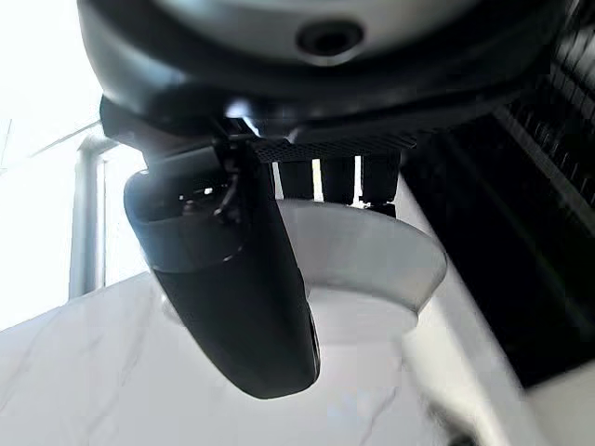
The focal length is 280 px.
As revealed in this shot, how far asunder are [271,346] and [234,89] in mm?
61

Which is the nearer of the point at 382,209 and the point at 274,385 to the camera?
the point at 274,385

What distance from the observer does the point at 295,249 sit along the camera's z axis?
11.5cm

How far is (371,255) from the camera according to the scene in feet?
0.404

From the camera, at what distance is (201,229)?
5.5cm

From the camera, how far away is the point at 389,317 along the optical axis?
138 millimetres

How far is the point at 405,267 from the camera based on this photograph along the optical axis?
0.428ft

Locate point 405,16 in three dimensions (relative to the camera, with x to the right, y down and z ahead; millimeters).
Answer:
(16, -31, 40)

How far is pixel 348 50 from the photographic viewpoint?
4.3 cm

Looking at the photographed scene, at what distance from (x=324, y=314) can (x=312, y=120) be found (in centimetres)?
10.5

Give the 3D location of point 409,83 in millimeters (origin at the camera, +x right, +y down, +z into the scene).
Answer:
(18, -24, 45)

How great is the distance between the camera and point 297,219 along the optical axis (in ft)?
0.384

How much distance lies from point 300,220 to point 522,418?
13.85 inches

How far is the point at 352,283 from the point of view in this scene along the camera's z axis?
0.118 meters

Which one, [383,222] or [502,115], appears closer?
[383,222]

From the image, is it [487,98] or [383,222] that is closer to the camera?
[487,98]

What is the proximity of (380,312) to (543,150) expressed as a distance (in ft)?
1.548

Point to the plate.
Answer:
(363,268)
